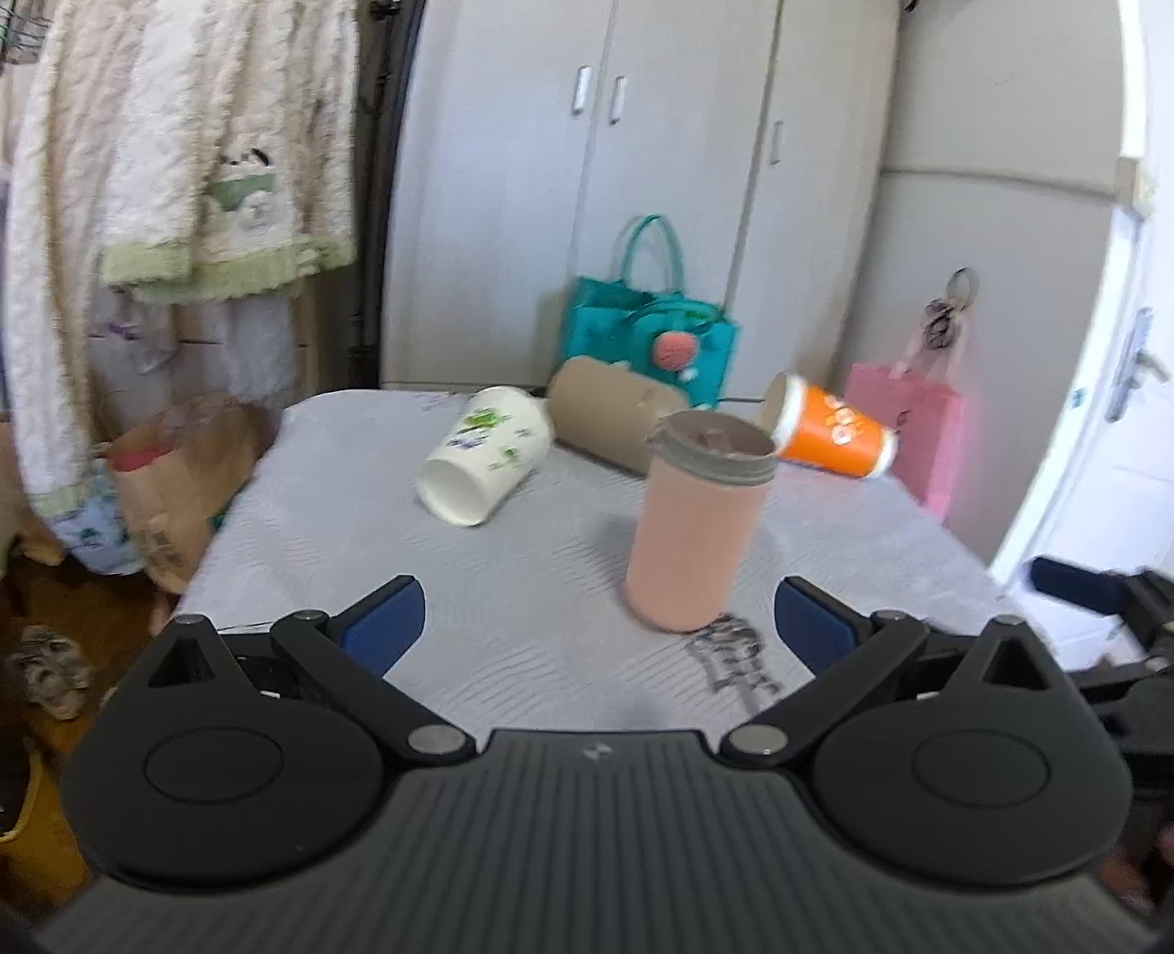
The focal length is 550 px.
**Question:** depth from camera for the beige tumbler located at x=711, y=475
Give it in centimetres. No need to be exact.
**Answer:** 24

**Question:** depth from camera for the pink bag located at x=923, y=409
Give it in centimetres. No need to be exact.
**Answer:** 89

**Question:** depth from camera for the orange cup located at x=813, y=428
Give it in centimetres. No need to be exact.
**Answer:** 49

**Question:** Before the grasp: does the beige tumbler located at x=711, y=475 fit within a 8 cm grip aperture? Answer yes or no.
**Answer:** Yes

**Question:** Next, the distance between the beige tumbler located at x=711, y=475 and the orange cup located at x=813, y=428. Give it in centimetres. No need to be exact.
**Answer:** 29

